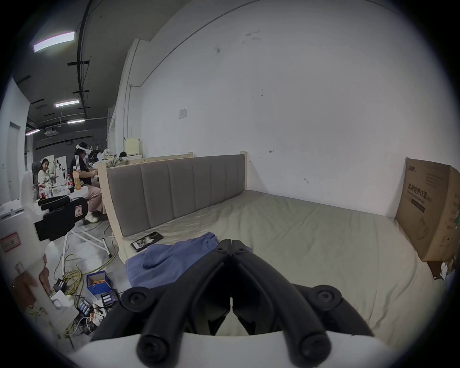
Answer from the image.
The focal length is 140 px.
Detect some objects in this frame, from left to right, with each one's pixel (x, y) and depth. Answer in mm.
- black smartphone: [138, 245], 474 mm
- blue folded cloth: [159, 264], 385 mm

